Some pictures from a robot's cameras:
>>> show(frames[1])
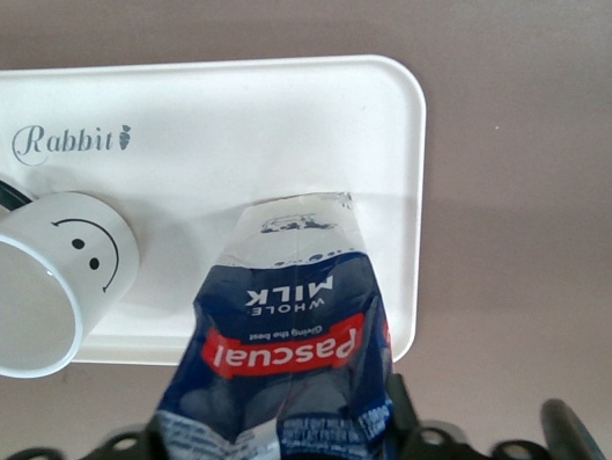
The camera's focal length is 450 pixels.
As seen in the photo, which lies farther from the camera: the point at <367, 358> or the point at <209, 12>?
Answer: That would be the point at <209, 12>.
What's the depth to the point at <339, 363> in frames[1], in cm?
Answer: I'd estimate 13.0 cm.
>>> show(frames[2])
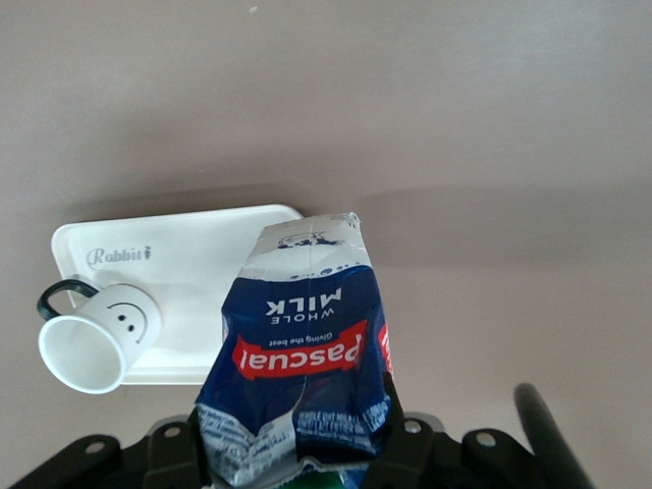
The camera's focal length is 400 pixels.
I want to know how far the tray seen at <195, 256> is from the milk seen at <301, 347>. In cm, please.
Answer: It comes to 33.5 cm.
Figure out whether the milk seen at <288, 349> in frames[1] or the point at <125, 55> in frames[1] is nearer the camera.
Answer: Going with the milk seen at <288, 349> in frames[1].
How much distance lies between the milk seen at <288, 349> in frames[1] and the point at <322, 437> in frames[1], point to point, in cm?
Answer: It's about 3.0 cm.
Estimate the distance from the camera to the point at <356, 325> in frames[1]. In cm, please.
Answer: I'd estimate 14.3 cm.
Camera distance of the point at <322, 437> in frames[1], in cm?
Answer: Somewhere near 11.1 cm.
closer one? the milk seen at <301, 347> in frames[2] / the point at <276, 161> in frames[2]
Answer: It looks like the milk seen at <301, 347> in frames[2] is nearer.
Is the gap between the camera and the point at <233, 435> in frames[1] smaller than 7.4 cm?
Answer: No.
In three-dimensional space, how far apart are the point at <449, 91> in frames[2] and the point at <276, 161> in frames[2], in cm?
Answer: That's roughly 17.5 cm.
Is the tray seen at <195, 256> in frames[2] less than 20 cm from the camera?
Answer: No.
